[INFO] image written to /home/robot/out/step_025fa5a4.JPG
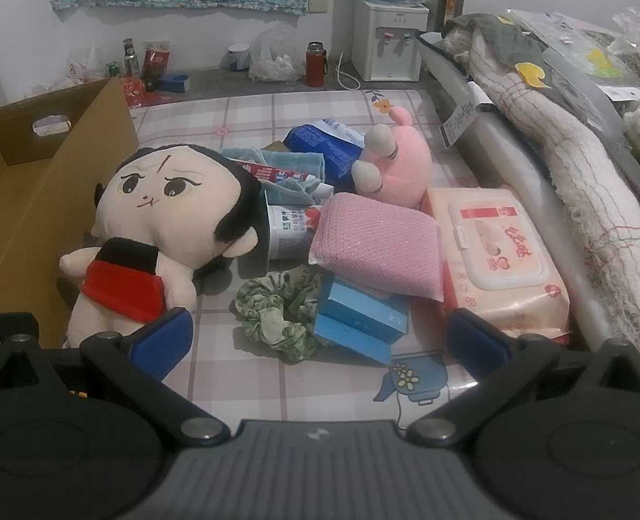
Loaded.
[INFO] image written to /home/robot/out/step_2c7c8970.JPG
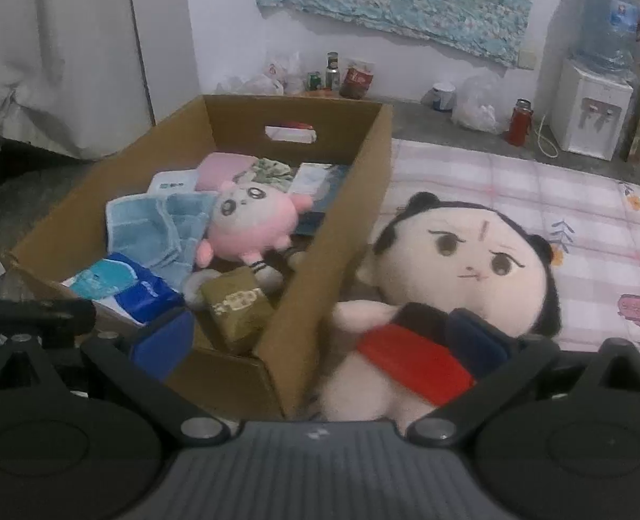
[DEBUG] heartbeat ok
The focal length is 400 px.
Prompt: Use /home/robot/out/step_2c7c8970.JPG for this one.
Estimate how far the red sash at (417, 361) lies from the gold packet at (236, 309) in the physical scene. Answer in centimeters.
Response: 18.7

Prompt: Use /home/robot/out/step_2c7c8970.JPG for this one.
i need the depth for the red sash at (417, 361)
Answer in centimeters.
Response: 26.1

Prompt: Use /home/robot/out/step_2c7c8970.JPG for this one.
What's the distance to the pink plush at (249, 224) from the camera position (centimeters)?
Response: 43.9

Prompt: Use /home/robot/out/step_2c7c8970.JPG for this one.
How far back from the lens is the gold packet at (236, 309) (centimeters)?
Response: 37.6

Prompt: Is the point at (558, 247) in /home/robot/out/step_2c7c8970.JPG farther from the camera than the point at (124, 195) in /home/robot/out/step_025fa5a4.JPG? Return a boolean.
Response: True

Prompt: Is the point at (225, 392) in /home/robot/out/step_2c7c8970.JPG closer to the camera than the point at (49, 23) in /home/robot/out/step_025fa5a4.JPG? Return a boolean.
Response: True

